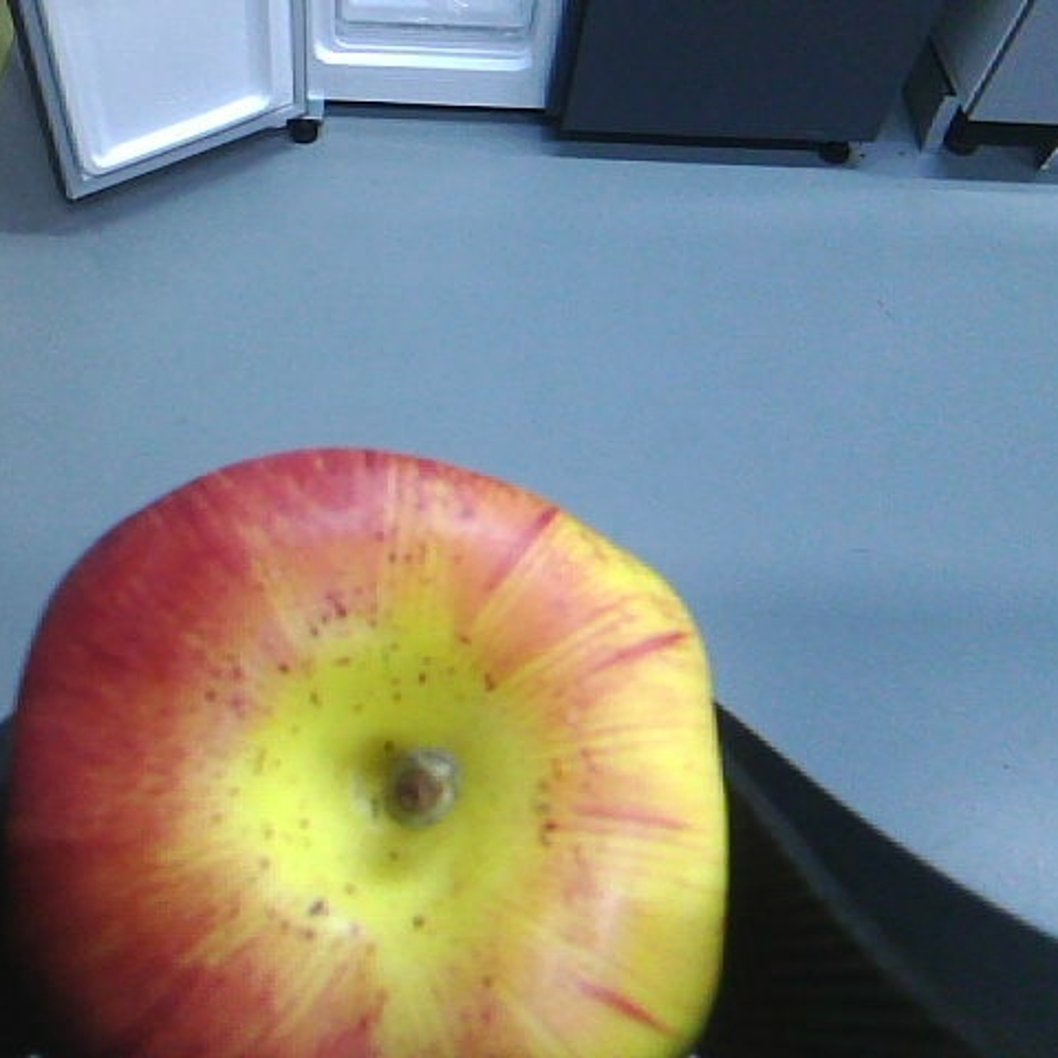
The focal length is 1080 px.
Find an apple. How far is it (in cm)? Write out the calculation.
Position in the image: (366, 770)
Opposite edges: (14, 753), (717, 753)
Size in pixels = 717 − 14 = 703 px
Physical size ≈ 6.3 cm
Distance from the camera = focal length × physical size ÷ size in pixels = 1080 × 6.3 ÷ 703 = 9.7 cm
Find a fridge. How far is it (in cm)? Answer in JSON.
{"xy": [146, 82], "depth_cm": 145.3}
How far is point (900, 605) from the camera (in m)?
1.243
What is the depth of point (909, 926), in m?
0.078
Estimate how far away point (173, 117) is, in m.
1.520
